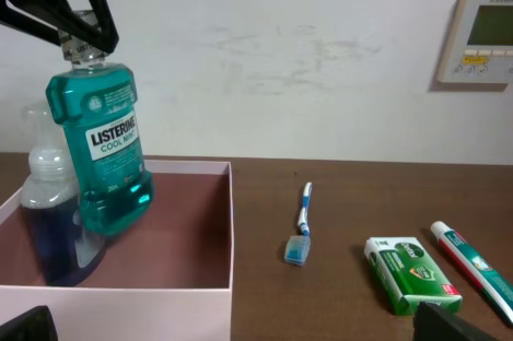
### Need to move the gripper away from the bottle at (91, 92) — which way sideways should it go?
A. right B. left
A

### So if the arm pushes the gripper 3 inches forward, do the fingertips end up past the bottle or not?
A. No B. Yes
A

